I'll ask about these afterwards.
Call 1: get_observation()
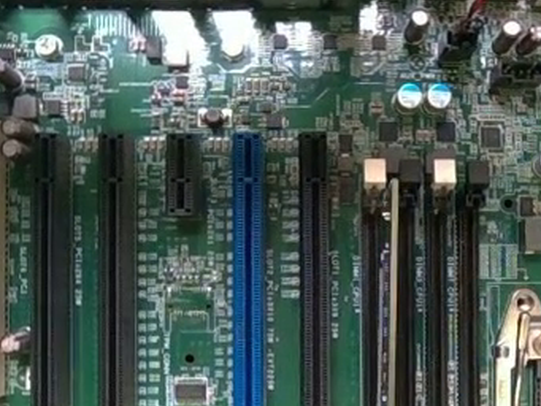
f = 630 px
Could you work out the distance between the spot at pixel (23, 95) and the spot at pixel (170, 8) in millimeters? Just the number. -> 54
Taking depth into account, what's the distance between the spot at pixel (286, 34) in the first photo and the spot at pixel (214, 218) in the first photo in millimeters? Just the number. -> 64
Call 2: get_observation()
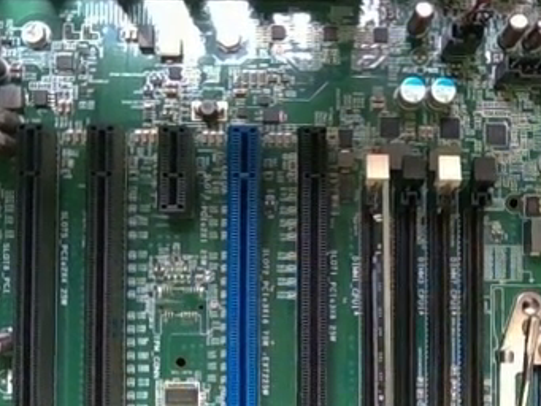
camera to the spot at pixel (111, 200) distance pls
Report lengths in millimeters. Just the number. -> 194
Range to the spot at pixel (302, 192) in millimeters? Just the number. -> 191
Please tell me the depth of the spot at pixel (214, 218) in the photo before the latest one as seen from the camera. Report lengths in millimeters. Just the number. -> 204
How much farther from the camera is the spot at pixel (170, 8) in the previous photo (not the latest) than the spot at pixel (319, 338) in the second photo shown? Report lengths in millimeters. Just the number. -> 28
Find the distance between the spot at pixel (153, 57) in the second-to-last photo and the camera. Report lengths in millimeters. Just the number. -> 211
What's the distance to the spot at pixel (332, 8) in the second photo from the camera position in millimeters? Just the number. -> 203
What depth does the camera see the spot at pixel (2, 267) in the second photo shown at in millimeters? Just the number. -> 195
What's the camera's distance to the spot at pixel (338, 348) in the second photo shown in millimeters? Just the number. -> 187
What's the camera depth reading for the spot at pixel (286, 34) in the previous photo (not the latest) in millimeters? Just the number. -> 210
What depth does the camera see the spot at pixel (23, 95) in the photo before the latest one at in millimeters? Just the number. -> 211
